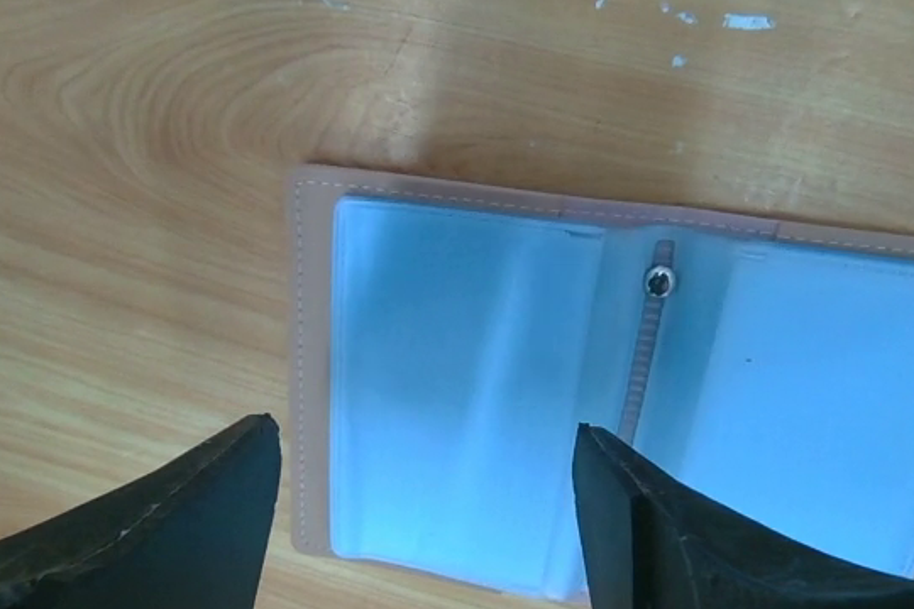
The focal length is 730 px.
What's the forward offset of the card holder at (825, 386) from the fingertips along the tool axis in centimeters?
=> 0.8 centimeters.
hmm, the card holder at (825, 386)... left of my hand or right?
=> Right.
